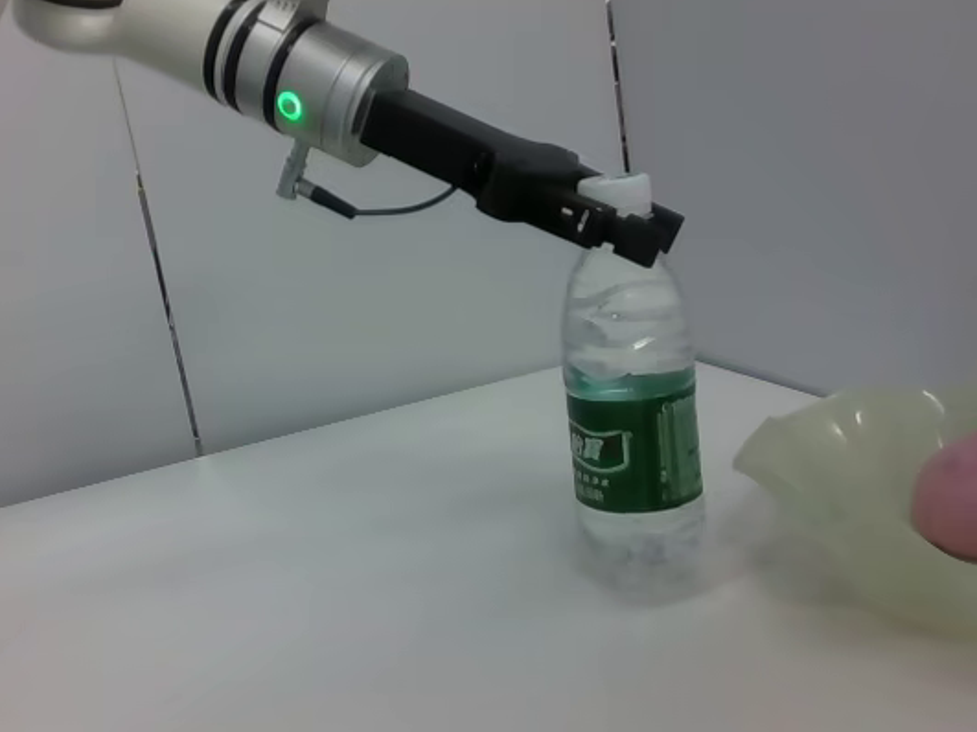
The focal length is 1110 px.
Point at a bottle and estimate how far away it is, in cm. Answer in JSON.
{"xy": [630, 365], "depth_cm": 48.5}
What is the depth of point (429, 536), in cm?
63.6
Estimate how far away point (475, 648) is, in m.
0.501
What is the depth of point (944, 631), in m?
0.453
